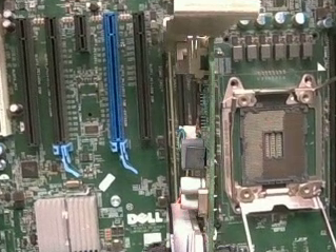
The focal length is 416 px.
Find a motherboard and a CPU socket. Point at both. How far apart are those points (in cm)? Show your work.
Motherboard: pixel (82, 146), depth ≈ 30.5 cm
CPU socket: pixel (266, 139), depth ≈ 31.2 cm
Difference in the image plane ≈ 13.7 cm
Depth difference = 31.2 - 30.5 = 0.7 cm
Straight-line distance = sqrt(difference in the image plane^2 + depth difference^2) = sqrt(13.7^2 + 0.7^2) = 13.7 cm
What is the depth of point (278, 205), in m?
0.317
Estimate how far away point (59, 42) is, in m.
0.293
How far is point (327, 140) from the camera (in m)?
0.316
